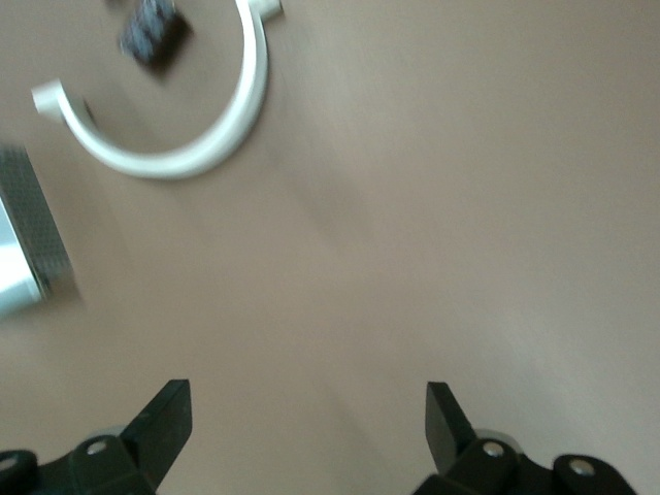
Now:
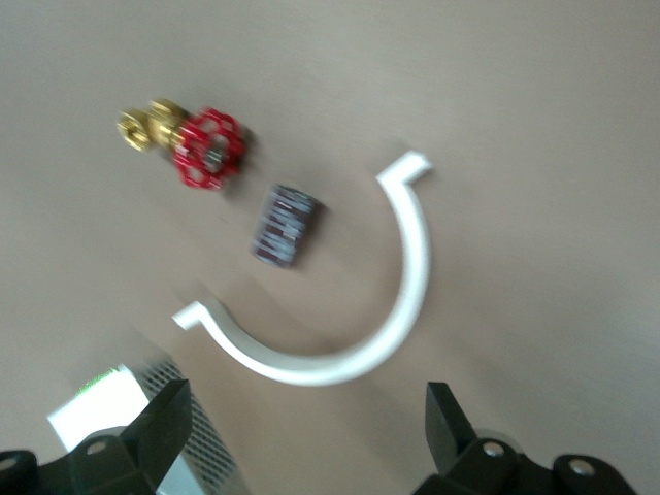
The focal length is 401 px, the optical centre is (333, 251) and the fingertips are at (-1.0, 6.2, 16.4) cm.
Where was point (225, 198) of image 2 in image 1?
[105, 3]
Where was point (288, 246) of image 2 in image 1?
[150, 45]
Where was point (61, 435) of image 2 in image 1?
out of view
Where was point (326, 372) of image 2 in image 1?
[161, 165]
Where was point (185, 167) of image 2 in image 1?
out of view
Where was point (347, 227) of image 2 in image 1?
[206, 49]
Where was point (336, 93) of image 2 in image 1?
out of view
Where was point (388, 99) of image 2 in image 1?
out of view
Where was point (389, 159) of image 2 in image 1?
out of view
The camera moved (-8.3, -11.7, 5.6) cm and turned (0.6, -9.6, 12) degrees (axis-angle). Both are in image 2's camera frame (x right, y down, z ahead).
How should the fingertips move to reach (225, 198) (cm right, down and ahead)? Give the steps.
Match in image 1: (105, 3)
Lens distortion: small
With the camera's turn undone = (105, 3) rotated by (-0.6, 9.6, -12) degrees = (147, 70)
Shift in y = 70 - 198 = -128 px
Pixels from centre = 70 - 251 = -181 px
Depth = (focal length × move down - pixels from centre × move ahead) / shift = (401 × (-11.7) - (-181) × 5.6) / (-128) = (-4691.7 - (-1013.6)) / (-128) = -3678.1 / (-128) = 28.7 cm
Right of the camera = (x - centre x) × depth / focal length = (225 - 333) × 28.7 / 401 = -7.7 cm
Down from the camera = (y - centre y) × depth / focal length = (198 - 251) × 28.7 / 401 = -3.8 cm
From the fingertips = (right, down, depth) - fingertips = (-7.7, -3.8, 28.7) - (-1.0, 6.2, 16.4) = (-6.7, -10.0, 12.3) cm
Would closing now pinch that exact spot? no
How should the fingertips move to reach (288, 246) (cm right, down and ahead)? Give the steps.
Match in image 1: (150, 45)
Lens distortion: small
With the camera's turn undone = (150, 45) rotated by (-0.6, 9.6, -12) degrees = (192, 96)
Shift in y = 96 - 246 = -150 px
Pixels from centre = 96 - 251 = -155 px
Depth = (focal length × move down - pixels from centre × move ahead) / shift = (401 × (-11.7) - (-155) × 5.6) / (-150) = (-4691.7 - (-868)) / (-150) = -3823.7 / (-150) = 25.5 cm
Right of the camera = (x - centre x) × depth / focal length = (288 - 333) × 25.5 / 401 = -2.9 cm
Down from the camera = (y - centre y) × depth / focal length = (246 - 251) × 25.5 / 401 = -0.3 cm
From the fingertips = (right, down, depth) - fingertips = (-2.9, -0.3, 25.5) - (-1.0, 6.2, 16.4) = (-1.9, -6.5, 9.1) cm
Would closing now pinch that exact spot? no
